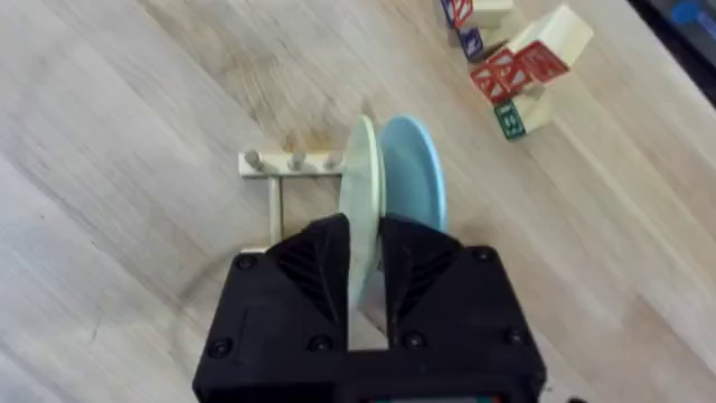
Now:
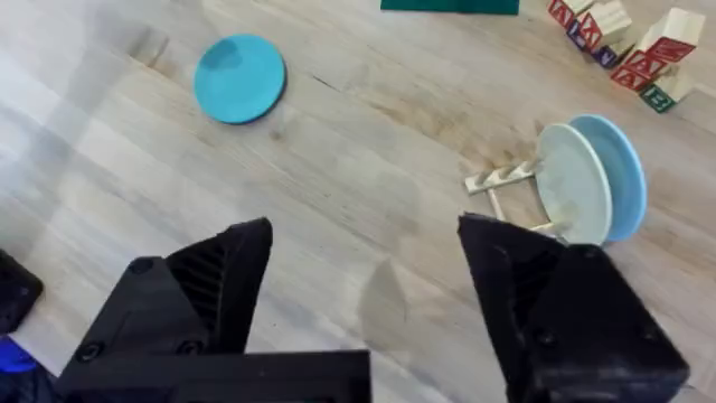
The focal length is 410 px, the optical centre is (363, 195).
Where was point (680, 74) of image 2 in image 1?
[543, 99]
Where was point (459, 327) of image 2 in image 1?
[172, 357]
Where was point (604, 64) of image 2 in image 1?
[469, 53]
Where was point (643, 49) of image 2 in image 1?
[513, 50]
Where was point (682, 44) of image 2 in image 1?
[557, 60]
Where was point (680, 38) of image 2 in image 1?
[557, 51]
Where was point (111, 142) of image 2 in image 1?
out of view
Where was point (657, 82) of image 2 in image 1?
[515, 99]
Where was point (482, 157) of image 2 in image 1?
[279, 128]
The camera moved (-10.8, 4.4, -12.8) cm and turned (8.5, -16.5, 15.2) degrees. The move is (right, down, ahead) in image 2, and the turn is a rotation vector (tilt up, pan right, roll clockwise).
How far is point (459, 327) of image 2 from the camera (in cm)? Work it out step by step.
Same point in image 1: (172, 357)
Lens distortion: small
With the camera's turn undone = (172, 357) rotated by (-8.5, 16.5, -15.2) degrees = (347, 447)
Disparity in y = 447 - 327 = 120 px
Pixels from centre = 447 - 195 = 252 px
Depth = (focal length * move down - pixels from centre * move ahead) / disparity = (410 * 4.4 - 252 * (-12.8)) / 120 = (1804 - (-3225.6)) / 120 = 5029.6 / 120 = 41.9 cm
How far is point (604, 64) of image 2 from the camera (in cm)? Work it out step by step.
Same point in image 1: (469, 53)
Lens distortion: small
With the camera's turn undone = (469, 53) rotated by (-8.5, 16.5, -15.2) degrees = (561, 66)
Disparity in x = 561 - 604 = -43 px
Pixels from centre = 561 - 363 = 198 px
Depth = (focal length * move right - pixels from centre * move ahead) / disparity = (410 * (-10.8) - 198 * (-12.8)) / (-43) = (-4428 - (-2534.4)) / (-43) = -1893.6 / (-43) = 44.0 cm
